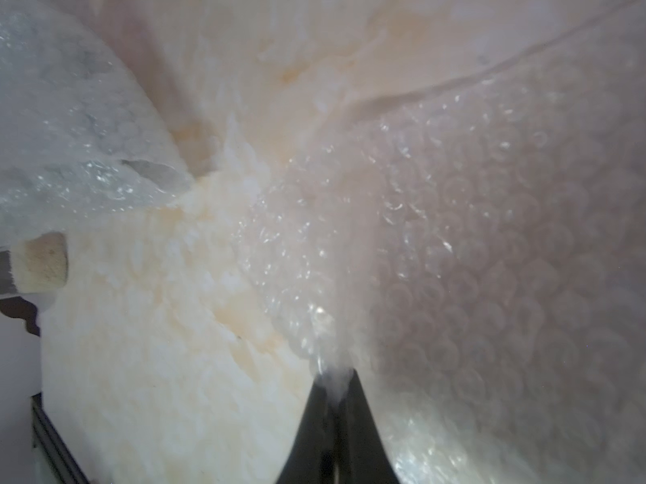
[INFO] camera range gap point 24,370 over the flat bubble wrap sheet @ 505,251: 15.4 in
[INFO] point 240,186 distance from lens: 6.1 in
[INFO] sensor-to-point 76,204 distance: 6.8 in
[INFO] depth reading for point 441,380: 3.8 in
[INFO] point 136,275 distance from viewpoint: 9.4 in
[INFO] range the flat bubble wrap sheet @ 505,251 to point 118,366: 13.0 in
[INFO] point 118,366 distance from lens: 10.6 in
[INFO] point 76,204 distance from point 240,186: 4.1 in
